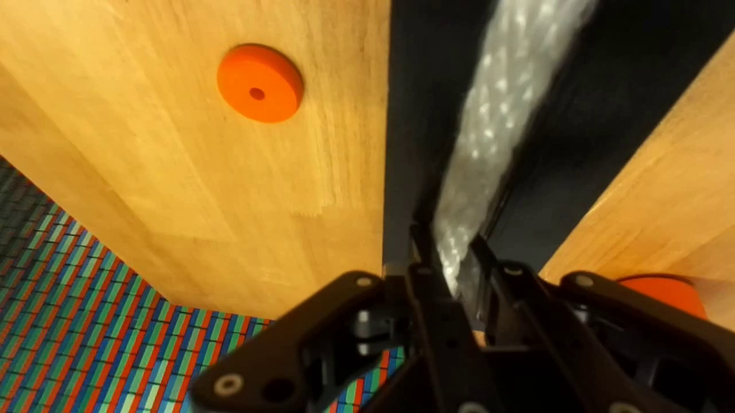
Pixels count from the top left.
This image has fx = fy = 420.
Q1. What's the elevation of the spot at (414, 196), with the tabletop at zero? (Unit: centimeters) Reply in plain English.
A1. It's 5.8 centimetres up.

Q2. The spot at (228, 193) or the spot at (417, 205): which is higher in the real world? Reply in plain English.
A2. It's the spot at (417, 205).

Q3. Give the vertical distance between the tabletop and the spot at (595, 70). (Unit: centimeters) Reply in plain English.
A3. Its height is 5.6 centimetres.

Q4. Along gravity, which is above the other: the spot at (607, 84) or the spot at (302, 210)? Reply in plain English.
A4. The spot at (607, 84) is higher.

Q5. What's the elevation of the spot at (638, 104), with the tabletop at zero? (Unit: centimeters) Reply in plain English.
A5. Its height is 5.8 centimetres.

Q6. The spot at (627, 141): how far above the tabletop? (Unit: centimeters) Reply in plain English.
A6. It's 5.8 centimetres up.

